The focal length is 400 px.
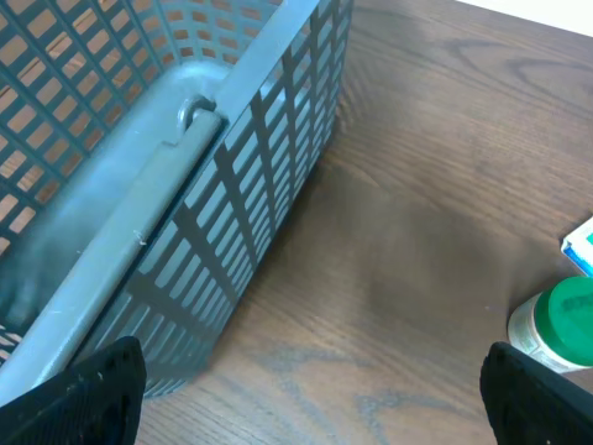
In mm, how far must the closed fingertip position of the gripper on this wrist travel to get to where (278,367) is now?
299

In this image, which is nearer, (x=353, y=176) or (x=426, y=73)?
(x=353, y=176)

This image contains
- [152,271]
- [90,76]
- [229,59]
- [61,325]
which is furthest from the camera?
[229,59]

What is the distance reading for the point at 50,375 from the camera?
122 mm

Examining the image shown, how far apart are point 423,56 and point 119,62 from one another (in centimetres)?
37.5

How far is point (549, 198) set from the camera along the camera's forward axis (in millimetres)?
425

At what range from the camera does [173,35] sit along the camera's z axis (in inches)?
18.52

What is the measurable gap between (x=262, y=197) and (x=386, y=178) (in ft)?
0.692

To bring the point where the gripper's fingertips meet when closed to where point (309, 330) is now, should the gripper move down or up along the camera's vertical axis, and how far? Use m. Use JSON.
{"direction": "down", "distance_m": 0.070}

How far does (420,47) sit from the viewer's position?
53.7 centimetres

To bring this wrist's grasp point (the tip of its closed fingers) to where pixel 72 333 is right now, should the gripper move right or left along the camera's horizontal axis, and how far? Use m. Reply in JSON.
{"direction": "left", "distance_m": 0.072}

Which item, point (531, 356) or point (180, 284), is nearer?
point (180, 284)

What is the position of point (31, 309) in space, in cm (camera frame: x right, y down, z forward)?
(-25.7, 8.5, 39.8)

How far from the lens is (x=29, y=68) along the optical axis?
0.362 meters

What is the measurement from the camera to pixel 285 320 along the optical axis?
393mm

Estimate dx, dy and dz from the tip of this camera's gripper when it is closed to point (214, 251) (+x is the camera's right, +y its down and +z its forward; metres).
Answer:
(-0.053, -0.016, 0.150)

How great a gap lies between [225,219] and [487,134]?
1.210ft

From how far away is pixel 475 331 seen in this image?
37.3cm

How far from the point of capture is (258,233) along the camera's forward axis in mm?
322

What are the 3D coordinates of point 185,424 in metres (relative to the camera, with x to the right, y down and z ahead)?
(-0.099, 0.181, 0.361)

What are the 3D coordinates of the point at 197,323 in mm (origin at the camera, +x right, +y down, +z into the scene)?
(-67, 68, 275)

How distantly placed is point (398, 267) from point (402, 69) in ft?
0.901

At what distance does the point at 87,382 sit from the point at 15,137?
38.6 centimetres

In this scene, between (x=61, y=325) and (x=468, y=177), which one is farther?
(x=468, y=177)

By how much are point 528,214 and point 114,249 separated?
0.420 metres

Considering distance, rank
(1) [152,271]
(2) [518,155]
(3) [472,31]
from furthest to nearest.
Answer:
(3) [472,31] > (2) [518,155] > (1) [152,271]

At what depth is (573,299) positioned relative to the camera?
0.297 m
